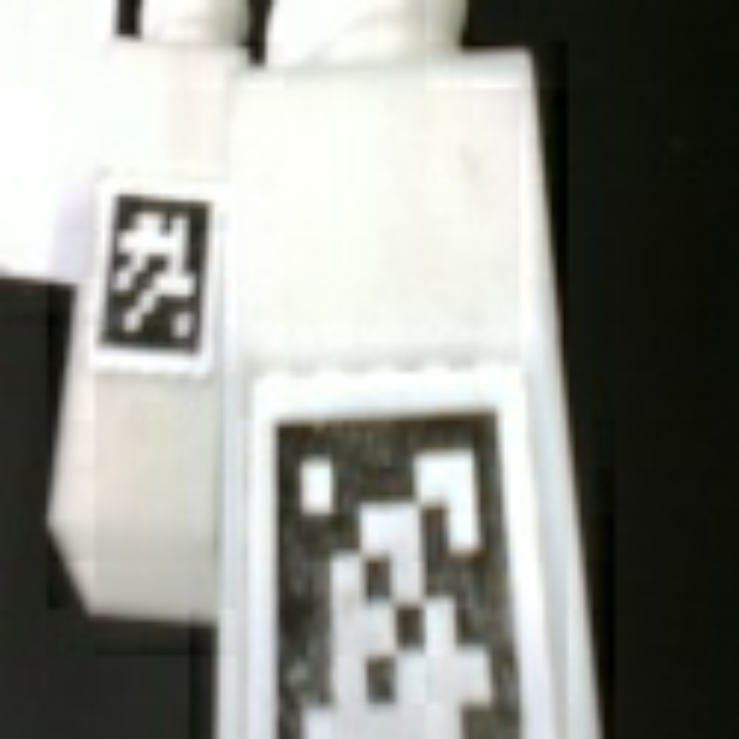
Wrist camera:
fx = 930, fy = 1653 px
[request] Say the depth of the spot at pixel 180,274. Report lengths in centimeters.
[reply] About 17.9 centimeters.
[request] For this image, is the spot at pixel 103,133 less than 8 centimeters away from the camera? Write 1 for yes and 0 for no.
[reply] 0
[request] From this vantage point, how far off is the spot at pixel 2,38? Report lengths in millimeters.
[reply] About 228 millimeters.
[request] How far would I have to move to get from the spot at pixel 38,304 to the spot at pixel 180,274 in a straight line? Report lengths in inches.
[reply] About 2.0 inches.
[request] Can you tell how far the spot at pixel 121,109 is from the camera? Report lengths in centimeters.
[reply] About 18.8 centimeters.
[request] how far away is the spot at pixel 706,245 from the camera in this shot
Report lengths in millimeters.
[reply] About 220 millimeters.
